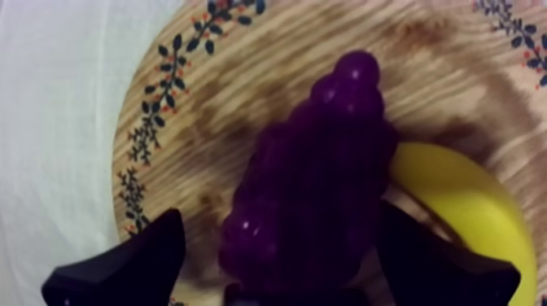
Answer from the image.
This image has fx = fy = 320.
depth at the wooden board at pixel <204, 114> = 17 cm
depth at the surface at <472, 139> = 14 cm
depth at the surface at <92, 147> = 21 cm
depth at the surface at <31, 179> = 24 cm
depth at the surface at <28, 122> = 24 cm
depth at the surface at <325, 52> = 15 cm
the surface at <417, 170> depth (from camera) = 13 cm
